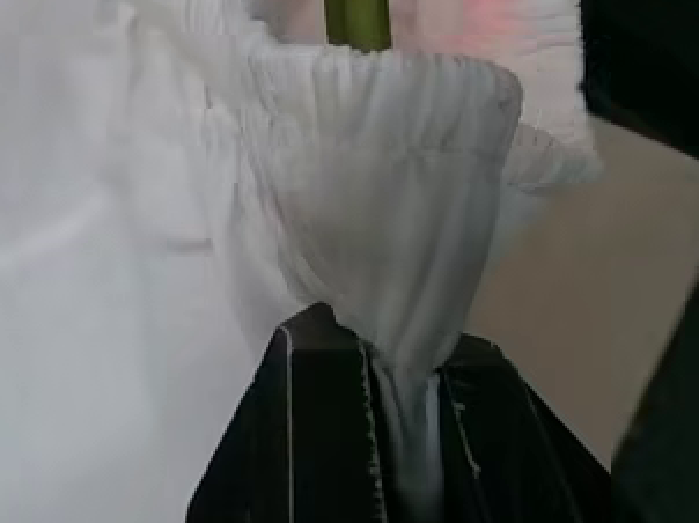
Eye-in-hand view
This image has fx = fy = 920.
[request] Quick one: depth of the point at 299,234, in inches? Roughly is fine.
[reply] 3 inches
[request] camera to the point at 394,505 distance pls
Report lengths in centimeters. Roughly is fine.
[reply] 7 centimeters
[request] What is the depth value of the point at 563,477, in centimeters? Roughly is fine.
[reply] 7 centimeters
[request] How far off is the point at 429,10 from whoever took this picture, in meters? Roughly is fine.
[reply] 0.13 meters
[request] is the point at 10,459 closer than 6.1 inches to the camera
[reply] No
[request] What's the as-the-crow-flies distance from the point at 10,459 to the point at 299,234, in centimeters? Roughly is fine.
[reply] 23 centimeters
